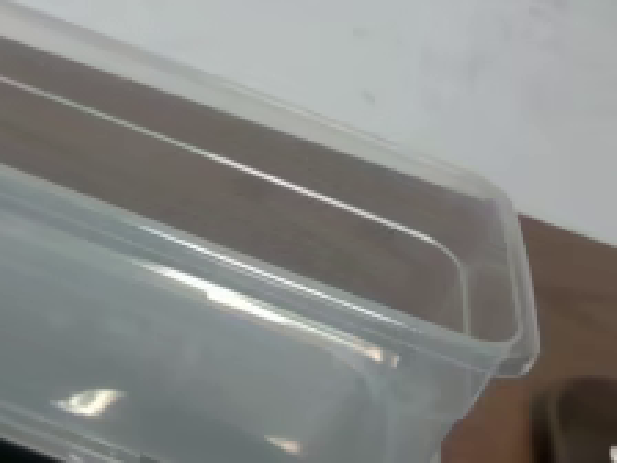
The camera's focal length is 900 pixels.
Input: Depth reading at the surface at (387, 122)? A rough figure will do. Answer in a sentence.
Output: The surface at (387, 122) appears at a camera distance of 61 cm.
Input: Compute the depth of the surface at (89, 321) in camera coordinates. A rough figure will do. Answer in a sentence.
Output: The estimated depth of the surface at (89, 321) from the camera is 30 cm.
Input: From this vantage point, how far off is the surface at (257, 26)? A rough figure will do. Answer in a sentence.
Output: The camera's distance to the surface at (257, 26) comes out to 59 cm.
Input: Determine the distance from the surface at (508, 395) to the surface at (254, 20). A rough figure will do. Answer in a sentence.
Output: The actual distance between the surface at (508, 395) and the surface at (254, 20) is close to 29 cm.
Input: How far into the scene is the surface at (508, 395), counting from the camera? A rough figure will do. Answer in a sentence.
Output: The photo places the surface at (508, 395) at a depth of 45 cm.
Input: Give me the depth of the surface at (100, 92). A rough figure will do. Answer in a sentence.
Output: From where the picture was taken, the surface at (100, 92) is about 39 cm away.
